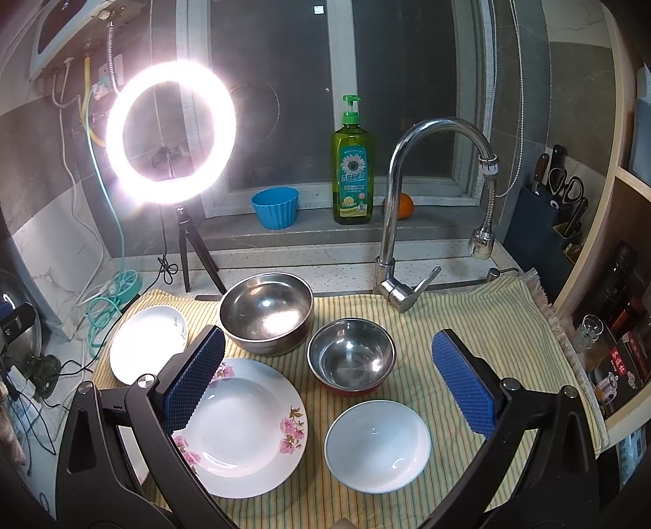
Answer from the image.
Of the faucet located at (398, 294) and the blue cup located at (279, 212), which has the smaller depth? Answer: The faucet.
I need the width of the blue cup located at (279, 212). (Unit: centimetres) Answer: 9.5 centimetres.
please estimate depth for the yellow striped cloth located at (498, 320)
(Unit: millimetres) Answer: 360 millimetres.
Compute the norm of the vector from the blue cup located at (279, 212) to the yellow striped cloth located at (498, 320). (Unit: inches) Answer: 19.2 inches.
